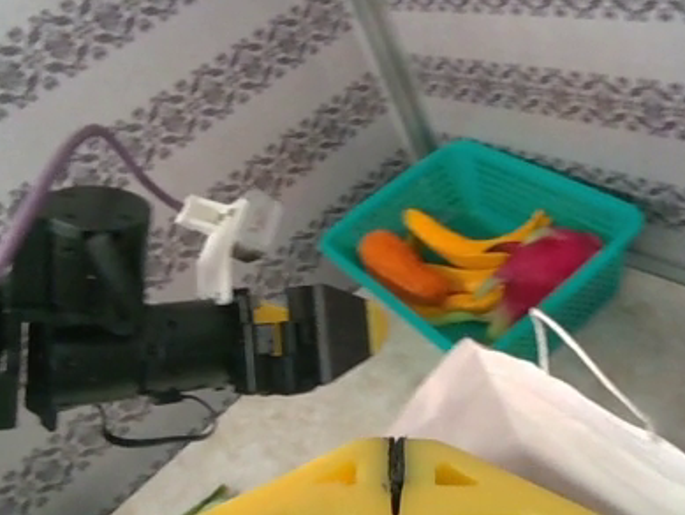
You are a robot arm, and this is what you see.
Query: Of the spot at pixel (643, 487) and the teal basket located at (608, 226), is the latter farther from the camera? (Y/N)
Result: Y
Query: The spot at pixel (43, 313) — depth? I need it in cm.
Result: 37.3 centimetres or so.
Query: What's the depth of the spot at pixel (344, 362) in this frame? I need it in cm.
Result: 42.2 centimetres.
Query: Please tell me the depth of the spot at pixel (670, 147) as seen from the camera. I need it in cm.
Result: Its depth is about 69.8 centimetres.
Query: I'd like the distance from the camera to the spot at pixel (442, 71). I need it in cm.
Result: 91.3 centimetres.
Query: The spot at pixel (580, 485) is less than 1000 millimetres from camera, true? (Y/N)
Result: Y
